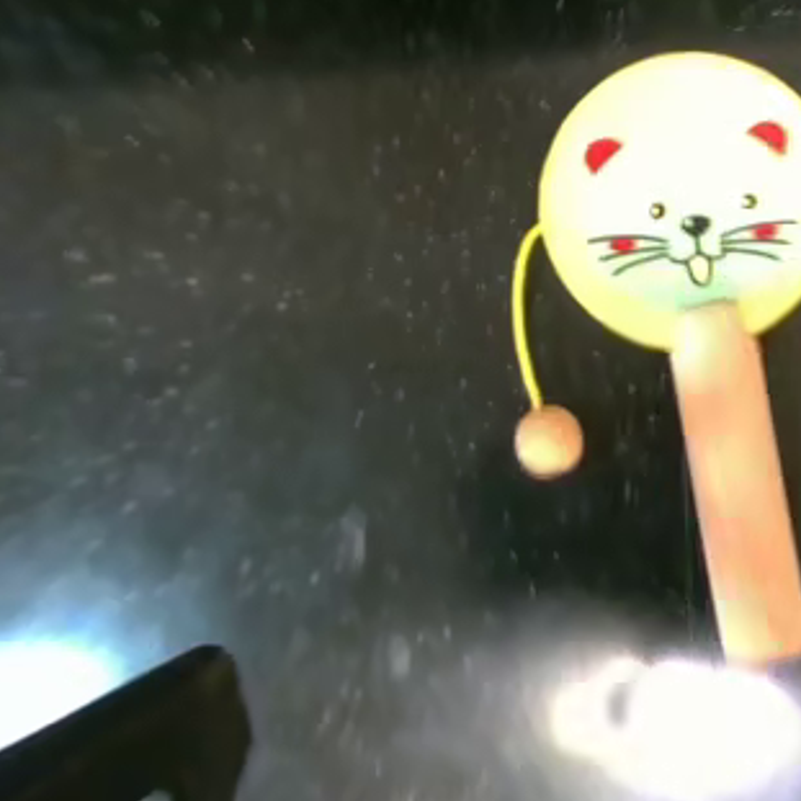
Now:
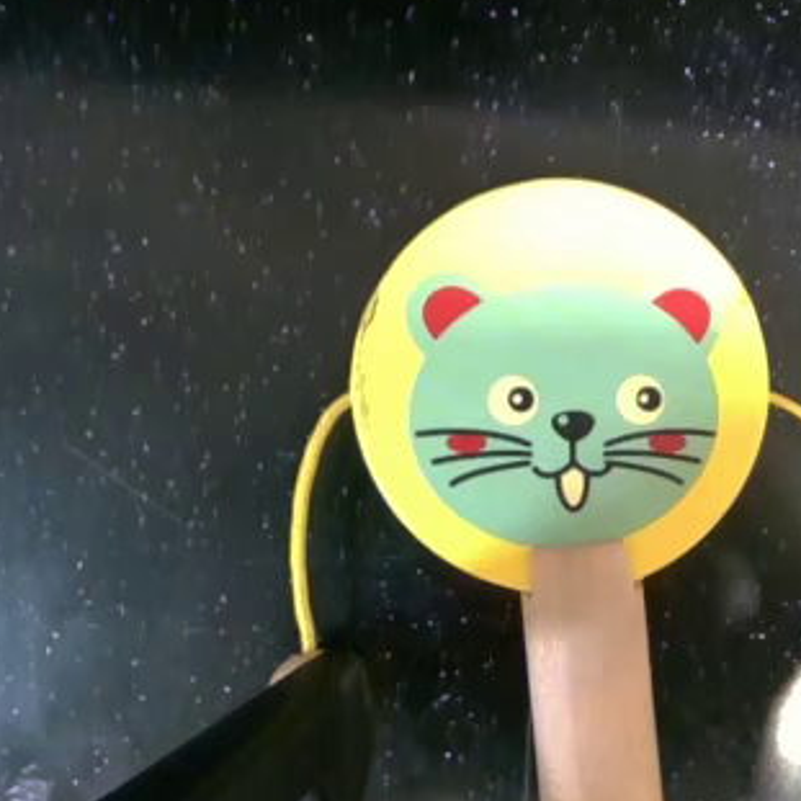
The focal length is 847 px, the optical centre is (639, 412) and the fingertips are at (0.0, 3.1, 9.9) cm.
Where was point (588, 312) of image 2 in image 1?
[700, 145]
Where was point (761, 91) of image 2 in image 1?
out of view
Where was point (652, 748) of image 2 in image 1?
[773, 452]
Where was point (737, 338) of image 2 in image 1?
out of view
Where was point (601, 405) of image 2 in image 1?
[715, 210]
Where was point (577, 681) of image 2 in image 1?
[712, 394]
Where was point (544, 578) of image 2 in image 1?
[684, 334]
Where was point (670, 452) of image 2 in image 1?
[768, 237]
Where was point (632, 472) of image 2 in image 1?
[741, 255]
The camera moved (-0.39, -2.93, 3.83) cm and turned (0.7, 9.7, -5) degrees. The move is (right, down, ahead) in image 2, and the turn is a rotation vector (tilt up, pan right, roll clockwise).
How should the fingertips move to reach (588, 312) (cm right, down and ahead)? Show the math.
Same point in image 1: (700, 145)
Lens distortion: small
Corrected for the turn = (700, 145) rotated by (-0.7, -9.7, 5) degrees = (579, 156)
Shift in y = 156 − 312 = -156 px
Pixels from centre = 156 − 412 = -256 px
Depth = (focal length × move down − pixels from centre × move ahead) ÷ shift = (847 × (-2.93) − (-256) × 3.83) ÷ (-156) = (-2481.71 − (-980.48)) ÷ (-156) = -1501.23 ÷ (-156) = 9.6 cm
Right of the camera = (x − centre x) × depth ÷ focal length = (588 − 639) × 9.6 ÷ 847 = -0.6 cm
Down from the camera = (y − centre y) × depth ÷ focal length = (312 − 412) × 9.6 ÷ 847 = -1.1 cm
Offset = (right, down, depth) − fingertips = (-0.6, -1.1, 9.6) − (0.0, 3.1, 9.9) = (-0.6, -4.2, -0.3) cm
If I closed now, would that point be between the fingertips? no
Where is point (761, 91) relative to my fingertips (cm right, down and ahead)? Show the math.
Same point in image 1: out of view, so can't triangulate
Depth ≈ 10.8 cm
Right of the camera = (x − centre x) × depth ÷ focal length = (761 − 639) × 10.8 ÷ 847 = 1.6 cm
Down from the camera = (y − centre y) × depth ÷ focal length = (91 − 412) × 10.8 ÷ 847 = -4.1 cm
Offset = (right, down, depth) − fingertips = (1.6, -4.1, 10.8) − (0.0, 3.1, 9.9) = (1.6, -7.2, 0.9) cm
If I closed now, would that point be between the fingertips? no
